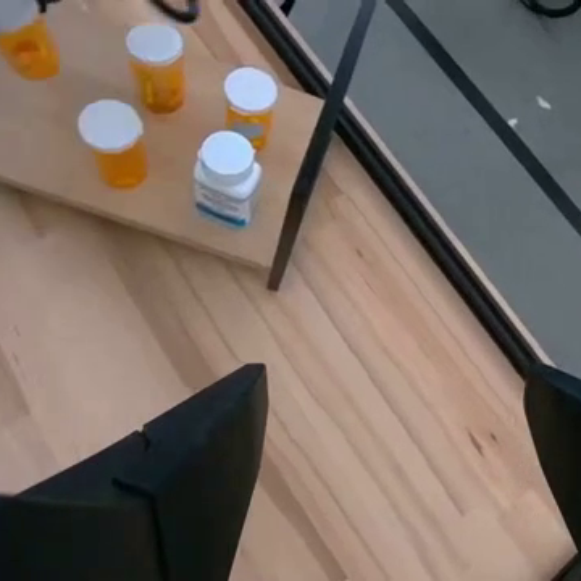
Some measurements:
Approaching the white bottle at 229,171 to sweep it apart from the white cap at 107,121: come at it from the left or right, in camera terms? left
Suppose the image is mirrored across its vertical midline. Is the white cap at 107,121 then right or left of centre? right
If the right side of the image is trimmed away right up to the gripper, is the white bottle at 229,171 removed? no
